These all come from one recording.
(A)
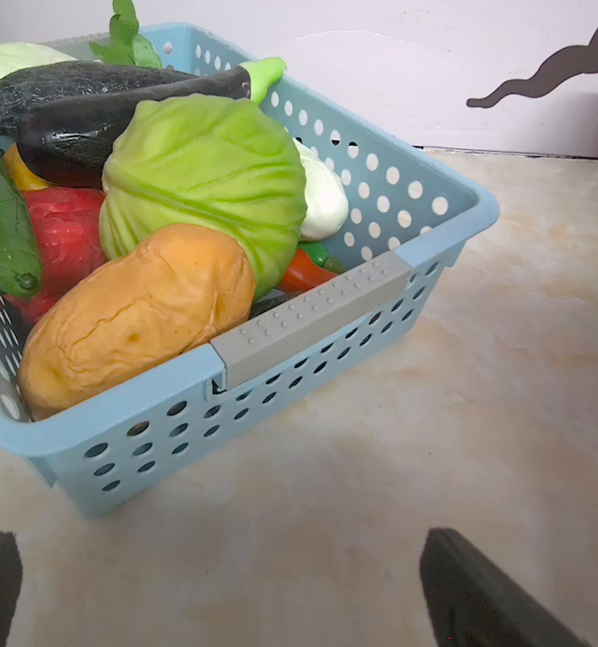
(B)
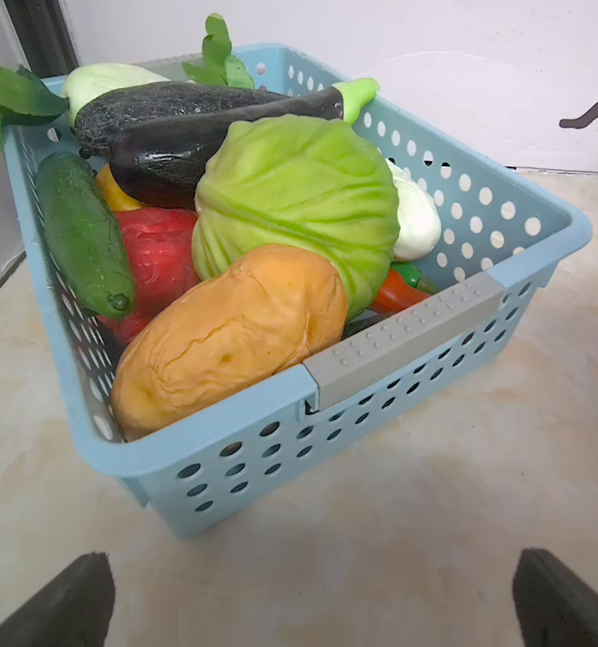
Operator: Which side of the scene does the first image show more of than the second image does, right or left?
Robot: right
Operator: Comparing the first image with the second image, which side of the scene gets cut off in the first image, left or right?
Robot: left
